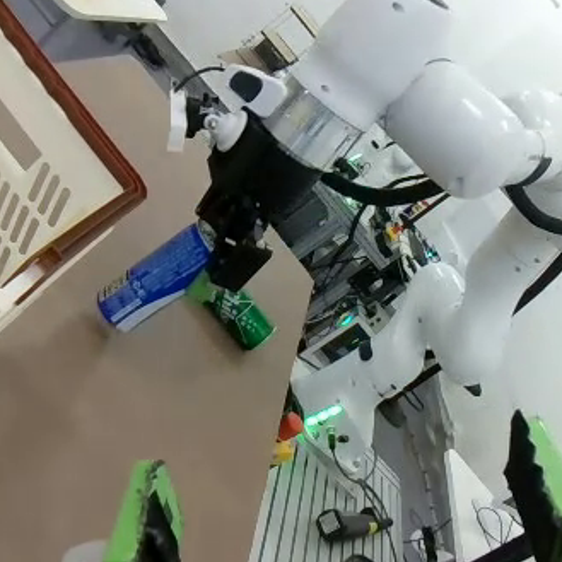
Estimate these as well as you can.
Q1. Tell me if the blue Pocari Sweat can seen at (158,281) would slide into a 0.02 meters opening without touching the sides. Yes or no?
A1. no

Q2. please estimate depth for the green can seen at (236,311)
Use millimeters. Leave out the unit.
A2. 827

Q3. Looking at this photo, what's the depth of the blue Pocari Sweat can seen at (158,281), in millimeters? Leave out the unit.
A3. 578

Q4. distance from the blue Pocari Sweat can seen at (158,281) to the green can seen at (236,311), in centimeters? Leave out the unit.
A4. 25.7

